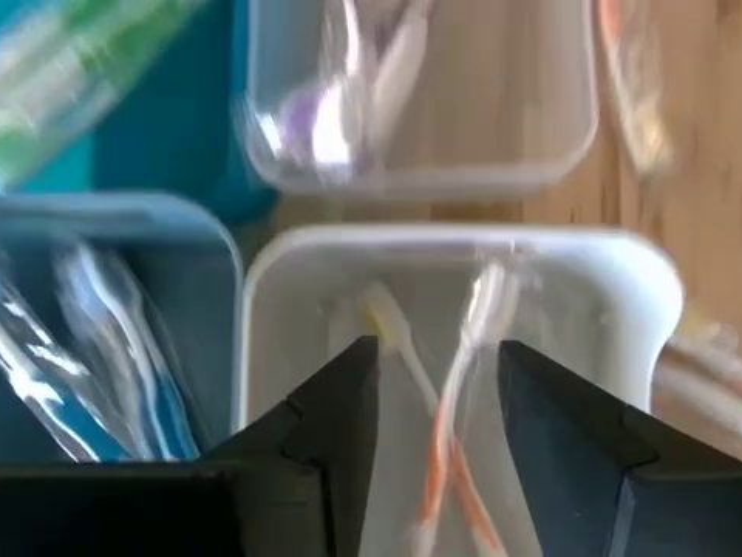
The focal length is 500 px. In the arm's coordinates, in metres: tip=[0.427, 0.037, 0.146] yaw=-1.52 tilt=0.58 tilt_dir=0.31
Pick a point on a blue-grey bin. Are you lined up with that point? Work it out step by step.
Blue-grey bin: pixel (28, 256)
Going straight down, the gripper lands at: (461, 379)
Offset right in the picture: about -0.177 m
Offset up in the picture: about 0.050 m
Picture right, in the arm's axes = (cos(yaw), sin(yaw)) = (cos(-1.52), sin(-1.52)) = (0.051, -0.999)
Picture up, in the arm's axes = (-sin(yaw), cos(yaw)) = (0.999, 0.051)
Move = offset right * picture right + offset up * picture up = -0.177 * (0.051, -0.999) + 0.050 * (0.999, 0.051) = (0.041, 0.179) m
Target = tip + move = (0.427, 0.037) + (0.041, 0.179) = (0.468, 0.216) m
Distance to move = sqrt(0.041^2 + 0.179^2) = 0.184 m
Lined up (within 0.02 m)? 0.184 >= 0.02, so no
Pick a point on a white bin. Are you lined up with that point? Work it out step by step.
White bin: pixel (639, 279)
Going straight down, the gripper lands at: (461, 379)
Offset right in the picture: about 0.061 m
Offset up in the picture: about 0.030 m
Picture right, in the arm's axes = (cos(yaw), sin(yaw)) = (cos(-1.52), sin(-1.52)) = (0.051, -0.999)
Picture up, in the arm's axes = (-sin(yaw), cos(yaw)) = (0.999, 0.051)
Move = offset right * picture right + offset up * picture up = 0.061 * (0.051, -0.999) + 0.030 * (0.999, 0.051) = (0.033, -0.059) m
Target = tip + move = (0.427, 0.037) + (0.033, -0.059) = (0.460, -0.022) m
Distance to move = sqrt(0.033^2 + (-0.059)^2) = 0.068 m
Lined up (within 0.02 m)? 0.068 >= 0.02, so no
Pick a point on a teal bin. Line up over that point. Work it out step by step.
Teal bin: pixel (159, 124)
Going straight down, the gripper lands at: (461, 379)
Offset right in the picture: about -0.139 m
Offset up in the picture: about 0.120 m
Picture right, in the arm's axes = (cos(yaw), sin(yaw)) = (cos(-1.52), sin(-1.52)) = (0.051, -0.999)
Picture up, in the arm's axes = (-sin(yaw), cos(yaw)) = (0.999, 0.051)
Move = offset right * picture right + offset up * picture up = -0.139 * (0.051, -0.999) + 0.120 * (0.999, 0.051) = (0.113, 0.145) m
Target = tip + move = (0.427, 0.037) + (0.113, 0.145) = (0.540, 0.182) m
Distance to move = sqrt(0.113^2 + 0.145^2) = 0.184 m
Lined up already (within 0.02 m)? 0.184 >= 0.02, so no
